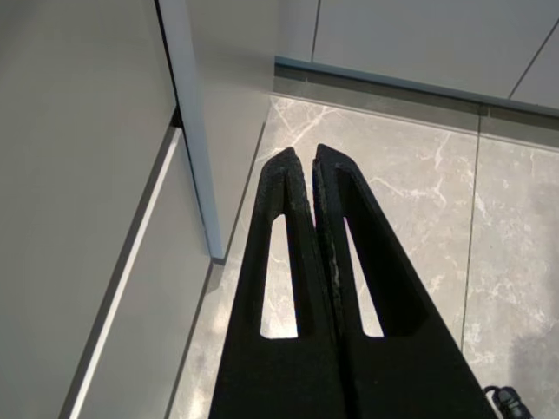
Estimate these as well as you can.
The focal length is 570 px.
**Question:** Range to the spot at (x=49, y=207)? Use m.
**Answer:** approx. 0.265 meters

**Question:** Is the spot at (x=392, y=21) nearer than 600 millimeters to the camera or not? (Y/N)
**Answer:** N

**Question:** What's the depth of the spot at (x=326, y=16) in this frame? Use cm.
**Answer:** approx. 82.7 centimeters

